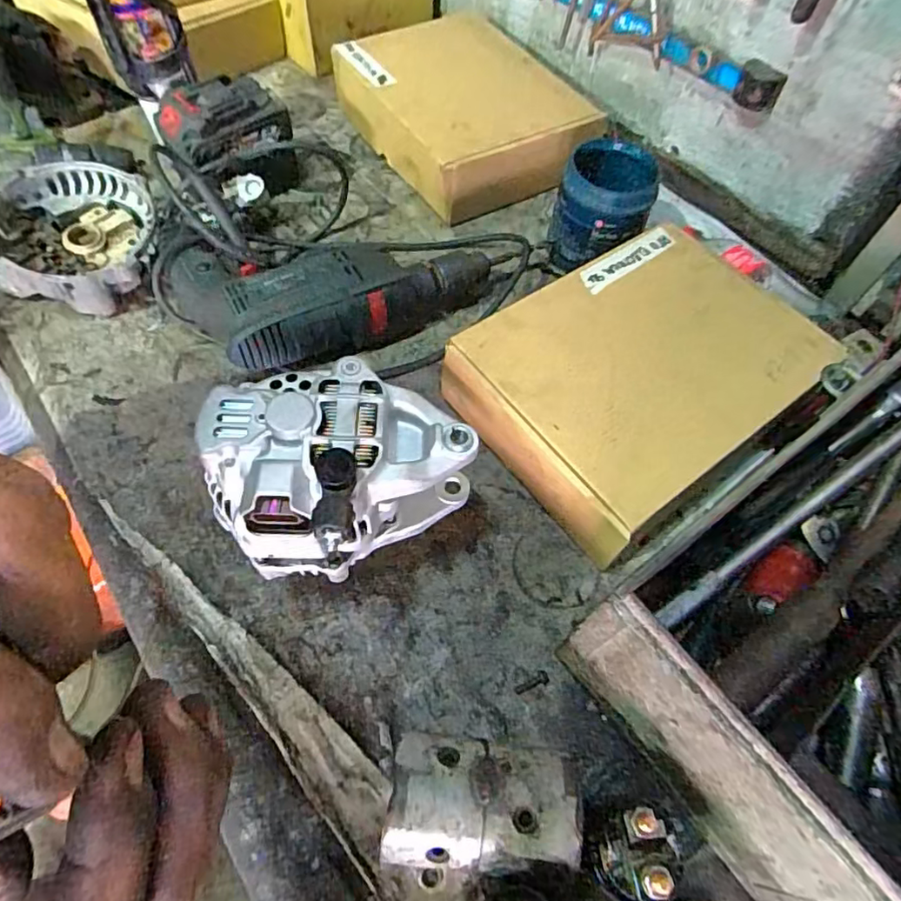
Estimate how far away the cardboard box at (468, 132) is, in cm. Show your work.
Edge pixels: (374, 35), (552, 189)
True span ≈ 27.6 cm
Span in the image = √((552 − 374)² + (189 − 35)²) = 235 px
Focal length ≈ 580 px
Depth = focal length × true span ÷ span in the image = 580 × 27.6 ÷ 235 = 68.1 cm
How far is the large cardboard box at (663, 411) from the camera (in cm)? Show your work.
Edge pixels: (519, 480), (748, 275)
True span ≈ 25.9 cm
Span in the image = √((748 − 519)² + (480 − 275)²) = 307 px
Depth = focal length × true span ÷ span in the image = 580 × 25.9 ÷ 307 = 48.9 cm
